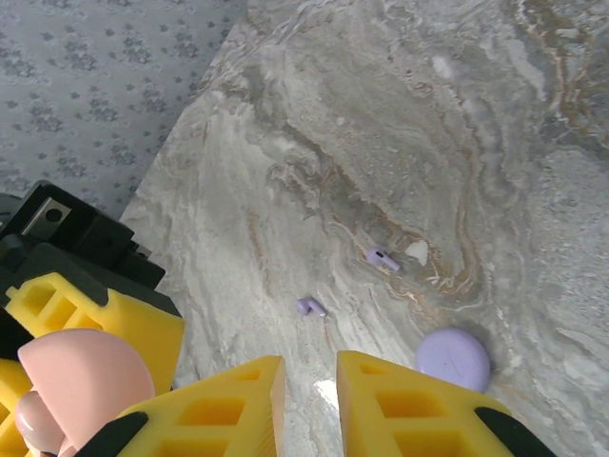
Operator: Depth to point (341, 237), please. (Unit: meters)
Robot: Approx. 0.361 meters
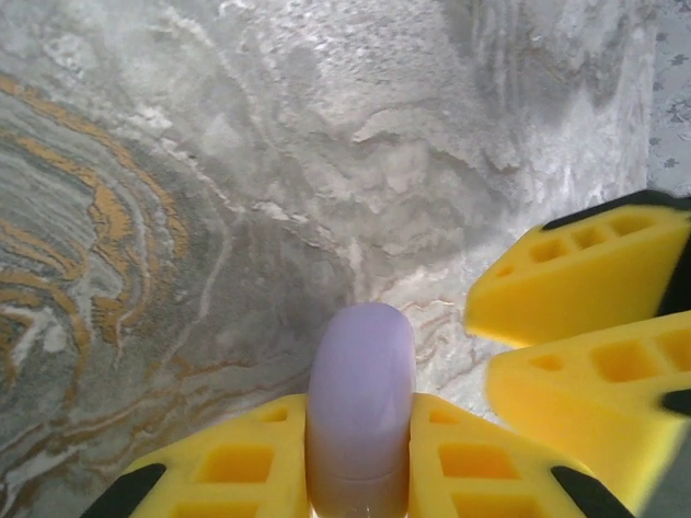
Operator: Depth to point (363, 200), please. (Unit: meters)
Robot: Approx. 0.129 meters
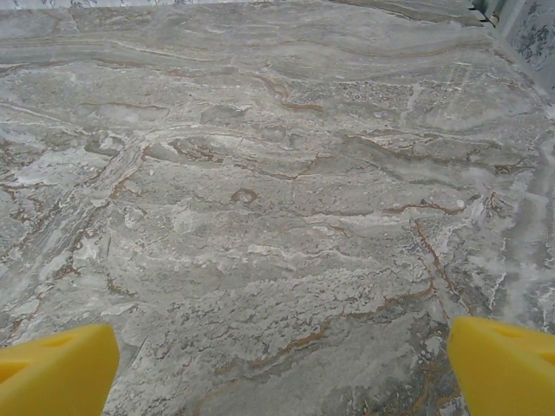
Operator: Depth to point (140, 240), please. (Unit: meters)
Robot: Approx. 0.177 meters
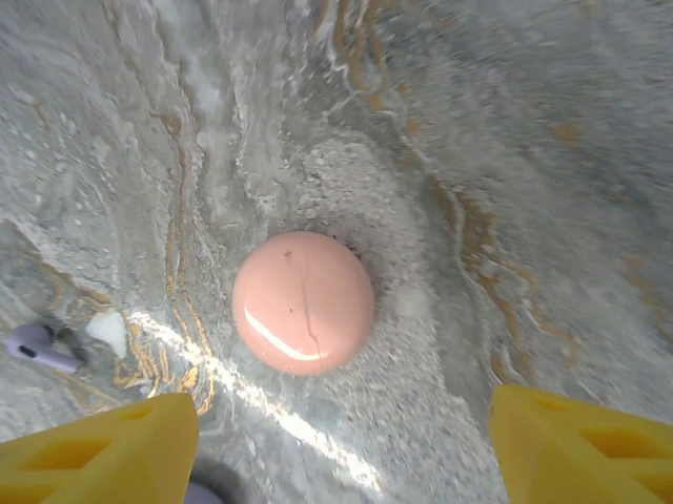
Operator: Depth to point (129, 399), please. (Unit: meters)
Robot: Approx. 0.175 meters
